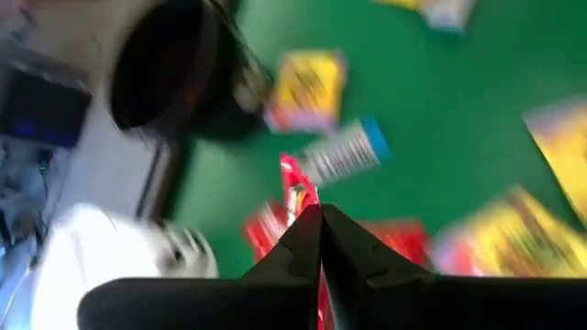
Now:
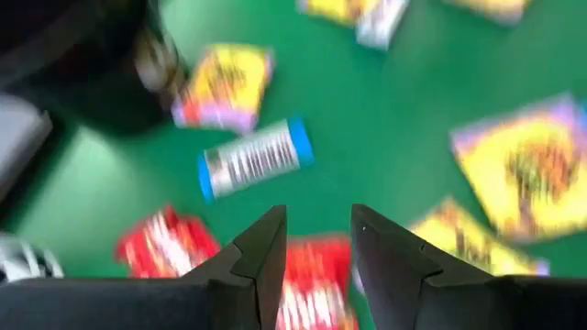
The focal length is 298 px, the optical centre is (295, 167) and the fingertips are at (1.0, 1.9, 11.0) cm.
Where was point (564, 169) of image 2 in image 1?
out of view
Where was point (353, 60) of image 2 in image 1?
[426, 49]
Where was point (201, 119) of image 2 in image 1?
[289, 125]
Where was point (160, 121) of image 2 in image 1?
[255, 128]
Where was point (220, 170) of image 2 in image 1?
[309, 167]
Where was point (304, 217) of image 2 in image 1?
[384, 206]
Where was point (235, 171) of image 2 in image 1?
[322, 168]
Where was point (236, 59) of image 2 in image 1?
[312, 66]
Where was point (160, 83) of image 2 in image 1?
[254, 105]
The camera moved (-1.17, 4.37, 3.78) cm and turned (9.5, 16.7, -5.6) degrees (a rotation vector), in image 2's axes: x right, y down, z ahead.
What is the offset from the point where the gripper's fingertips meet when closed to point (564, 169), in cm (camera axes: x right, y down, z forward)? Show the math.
Match in image 1: out of view, so can't triangulate
Depth ~ 18.6 cm
Right of the camera ~ 17.0 cm
Down from the camera ~ 0.1 cm
Offset = (right, down, depth) - fingertips = (17.0, 0.1, 18.6) - (1.0, 1.9, 11.0) = (16.0, -1.8, 7.6) cm
Between the fingers? no
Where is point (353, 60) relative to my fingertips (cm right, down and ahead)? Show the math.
Match in image 1: (426, 49)
Lens distortion: small
With the camera's turn undone = (426, 49) rotated by (-9.5, -16.7, 5.6) degrees = (335, 118)
Disparity in y = 118 - 60 = 58 px
Pixels from centre = 118 - 167 = -49 px
Depth = (focal length * move down - pixels from centre * move ahead) / disparity = (298 * 4.37 - (-49) * 3.78) / 58 = (1302.26 - (-185.22)) / 58 = 1487.48 / 58 = 25.6 cm
Right of the camera = (x - centre x) * depth / focal length = (353 - 295) * 25.6 / 298 = 5.0 cm
Down from the camera = (y - centre y) * depth / focal length = (60 - 167) * 25.6 / 298 = -9.2 cm
Offset = (right, down, depth) - fingertips = (5.0, -9.2, 25.6) - (1.0, 1.9, 11.0) = (4.0, -11.1, 14.6) cm
Between the fingers? no
